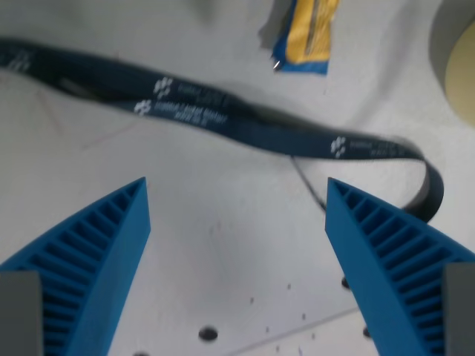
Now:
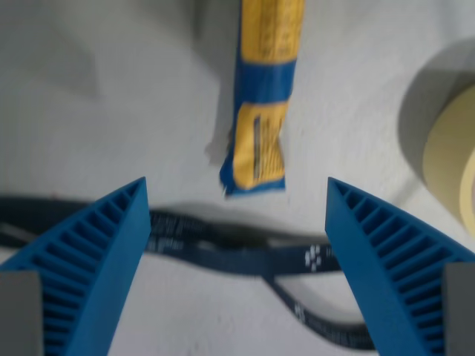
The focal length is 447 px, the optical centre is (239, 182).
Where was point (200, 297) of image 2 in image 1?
[229, 176]
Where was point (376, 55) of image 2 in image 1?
out of view
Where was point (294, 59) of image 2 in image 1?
out of view
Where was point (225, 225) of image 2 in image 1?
[264, 110]
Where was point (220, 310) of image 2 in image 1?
[245, 192]
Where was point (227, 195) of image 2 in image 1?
[276, 70]
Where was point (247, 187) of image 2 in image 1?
[297, 62]
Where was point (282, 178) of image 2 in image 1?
[326, 62]
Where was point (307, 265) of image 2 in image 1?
[332, 152]
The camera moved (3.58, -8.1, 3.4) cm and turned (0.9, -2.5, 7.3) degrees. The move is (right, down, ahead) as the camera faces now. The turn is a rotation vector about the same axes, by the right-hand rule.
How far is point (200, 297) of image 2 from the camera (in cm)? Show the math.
Match in image 1: (229, 176)
Lens distortion: small
Without the rotation = (229, 176) rotated by (-0.9, 2.5, -7.3) degrees = (248, 183)
Disparity in y = 183 - 297 = -114 px
Pixels from centre = 183 - 182 = 1 px
Depth = (focal length * move down - pixels from centre * move ahead) / disparity = (447 * (-8.1) - 1 * 3.4) / (-114) = (-3620.7 - 3.4) / (-114) = -3624.1 / (-114) = 31.8 cm
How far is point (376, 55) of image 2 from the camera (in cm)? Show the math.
Match in image 1: out of view, so can't triangulate
Estimated depth ≈ 26.1 cm
